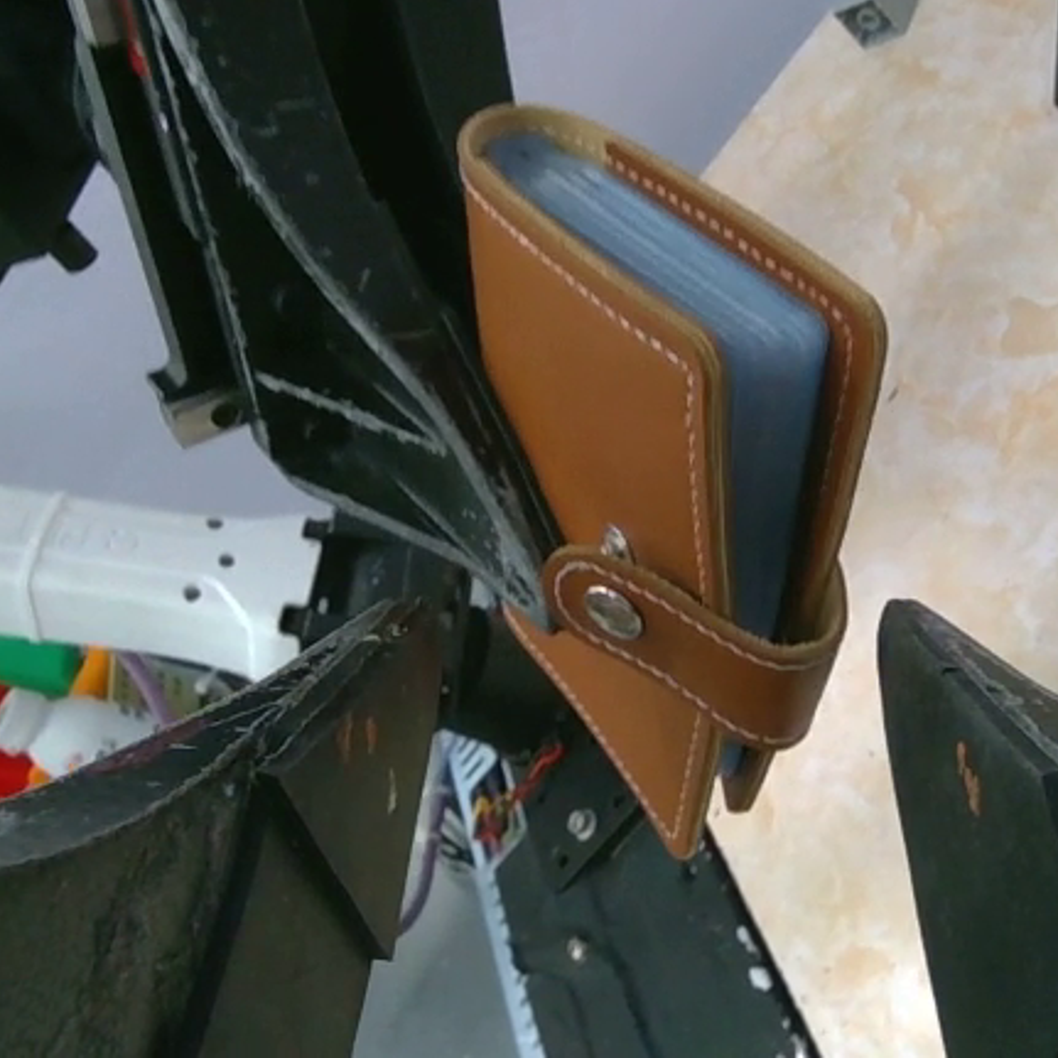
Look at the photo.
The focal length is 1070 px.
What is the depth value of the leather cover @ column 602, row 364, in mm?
The depth is 138 millimetres.
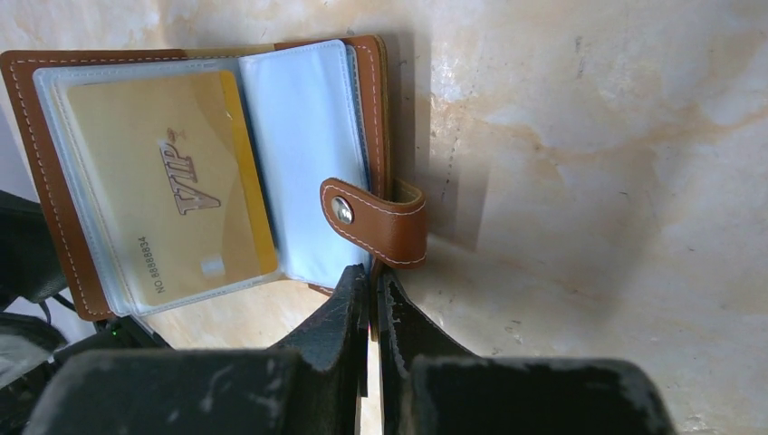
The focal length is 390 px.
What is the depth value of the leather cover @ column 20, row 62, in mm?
The depth is 129 millimetres.
